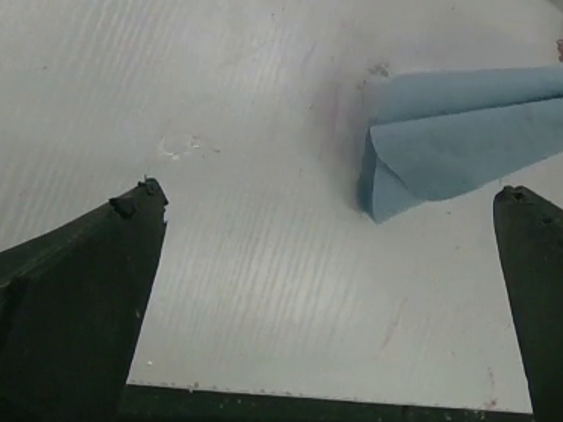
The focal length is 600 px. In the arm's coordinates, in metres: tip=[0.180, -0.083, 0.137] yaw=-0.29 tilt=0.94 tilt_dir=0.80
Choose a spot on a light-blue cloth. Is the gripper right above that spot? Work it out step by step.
Light-blue cloth: at (449, 132)
Spot straight below the gripper: (185, 149)
Offset right in the picture ≈ 0.089 m
Offset up in the picture ≈ 0.008 m
Picture right, in the arm's axes = (cos(yaw), sin(yaw)) = (cos(-0.29), sin(-0.29)) = (0.958, -0.286)
Picture up, in the arm's axes = (-sin(yaw), cos(yaw)) = (0.286, 0.958)
Move = offset right * picture right + offset up * picture up = 0.089 * (0.958, -0.286) + 0.008 * (0.286, 0.958) = (0.088, -0.018) m
Goal = tip + move = (0.180, -0.083) + (0.088, -0.018) = (0.268, -0.101) m
Length of the move = sqrt(0.088^2 + (-0.018)^2) = 0.090 m
Lined up (within 0.02 m)? 0.090 >= 0.02, so no
